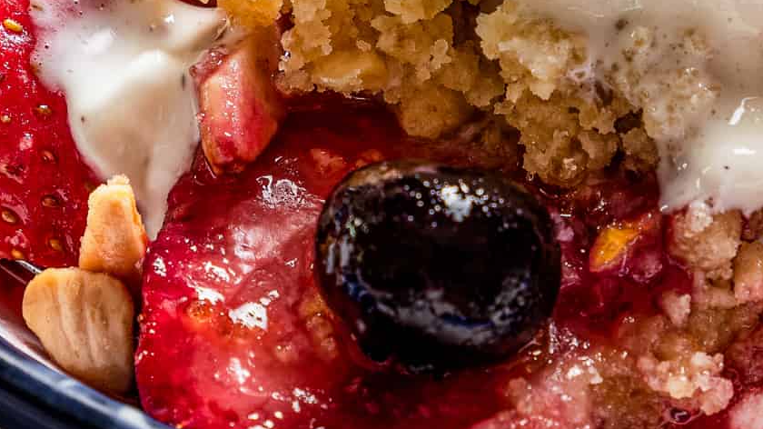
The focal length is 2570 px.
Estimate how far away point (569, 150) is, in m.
0.197
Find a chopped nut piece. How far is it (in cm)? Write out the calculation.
Position in the image: (84, 325)
Edge pixels: (43, 272), (129, 387)
Size in pixels = sqrt((129 - 43)**2 + (387 - 272)**2) = 144 px
Physical size ~ 1.1 cm
Depth = focal length * physical size / size in pixels = 2570 * 1.1 / 144 = 19.6 cm
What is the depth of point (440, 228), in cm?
18.4
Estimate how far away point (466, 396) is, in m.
0.190
